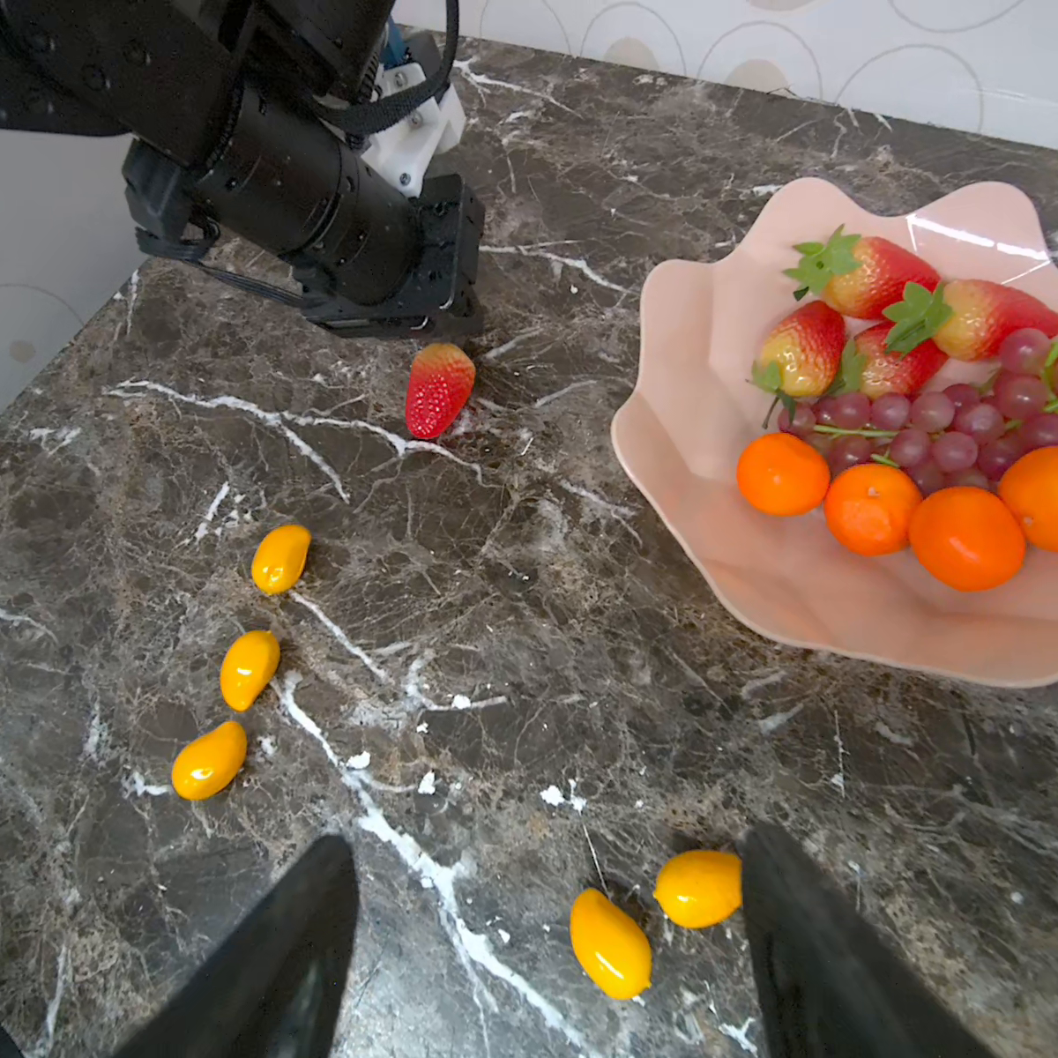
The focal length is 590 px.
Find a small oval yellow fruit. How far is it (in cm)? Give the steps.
Pixel: (614, 949)
Endpoints: (583, 968), (635, 923)
Span in the image = sqrt((635 - 583)^2 + (968 - 923)^2) = 69 px
True span ≈ 2.6 cm
Distance = focal length * true span / span in the image = 590 * 2.6 / 69 = 22.2 cm
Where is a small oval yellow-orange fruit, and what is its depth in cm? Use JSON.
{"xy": [279, 563], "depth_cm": 33.7}
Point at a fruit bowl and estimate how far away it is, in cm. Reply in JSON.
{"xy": [813, 597], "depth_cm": 27.0}
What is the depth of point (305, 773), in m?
0.307
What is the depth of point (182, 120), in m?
0.187
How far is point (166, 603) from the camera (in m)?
0.362
